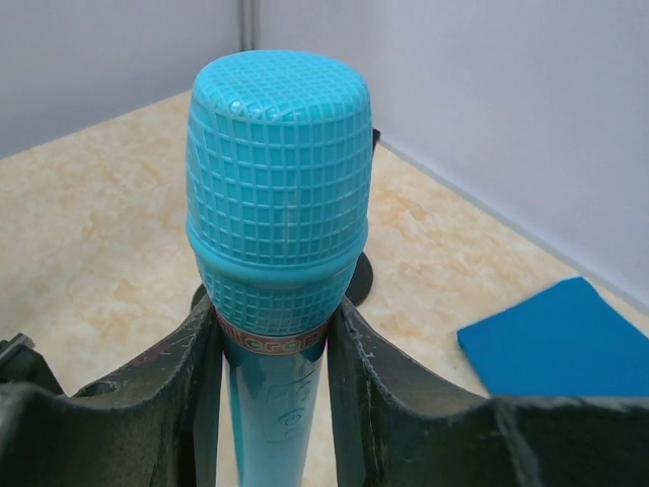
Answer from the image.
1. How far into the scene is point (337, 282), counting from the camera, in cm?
around 10.7 centimeters
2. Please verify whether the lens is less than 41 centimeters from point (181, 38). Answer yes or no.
no
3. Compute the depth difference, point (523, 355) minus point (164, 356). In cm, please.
around 38.7 centimeters
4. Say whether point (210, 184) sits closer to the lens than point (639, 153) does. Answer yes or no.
yes
